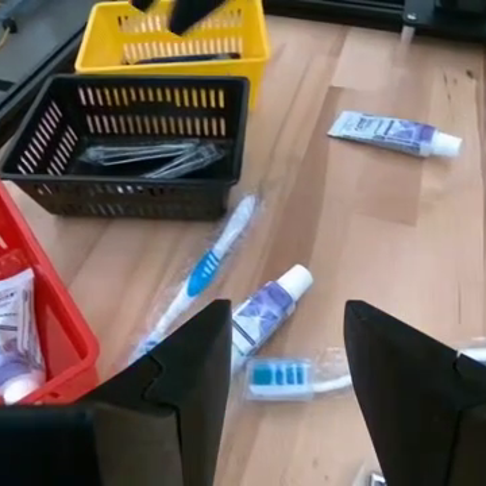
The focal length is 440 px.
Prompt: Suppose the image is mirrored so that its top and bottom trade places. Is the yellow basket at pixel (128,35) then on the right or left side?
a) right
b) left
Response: b

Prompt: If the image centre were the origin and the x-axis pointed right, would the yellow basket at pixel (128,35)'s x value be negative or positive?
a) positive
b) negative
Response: b

